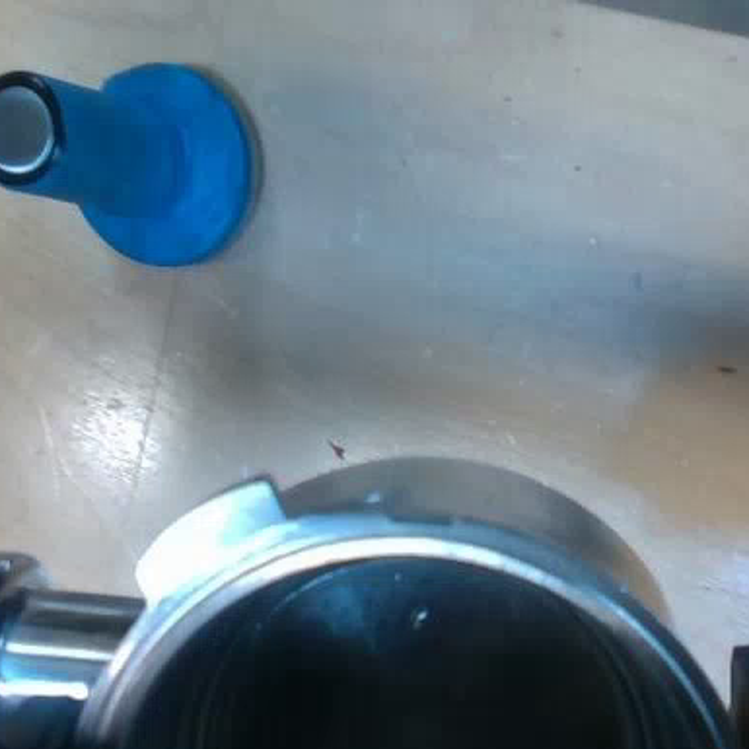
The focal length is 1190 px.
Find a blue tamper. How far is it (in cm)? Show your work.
Position in the image: (137, 156)
Opposite edges: (114, 74), (114, 249)
Span in the image = 249 − 74 = 175 px
True span ≈ 4.4 cm
Depth = focal length × true span / span in the image = 1190 × 4.4 / 175 = 29.9 cm
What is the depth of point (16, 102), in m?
0.252
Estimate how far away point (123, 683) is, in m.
0.101
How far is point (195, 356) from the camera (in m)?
0.323
